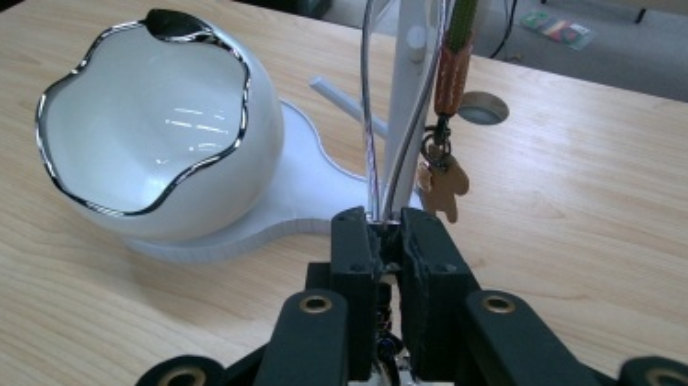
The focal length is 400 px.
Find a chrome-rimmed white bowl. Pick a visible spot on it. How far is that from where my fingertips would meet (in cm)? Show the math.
Where the fingertips would meet: pixel (381, 250), depth ≈ 11.2 cm
Chrome-rimmed white bowl: pixel (160, 118), depth ≈ 27.1 cm
Ahead = object depth − fingertip depth = 27.1 − 11.2 = 15.9 cm
Right of the fingertips ≈ -13.7 cm
Down from the fingertips ≈ -7.8 cm
Total distance = √(ahead² + right² + down²) = √(15.9² + (-13.7)² + (-7.8)²) = 22.4 cm
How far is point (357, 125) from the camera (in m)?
0.345
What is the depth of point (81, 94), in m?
0.241
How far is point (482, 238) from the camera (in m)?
0.276
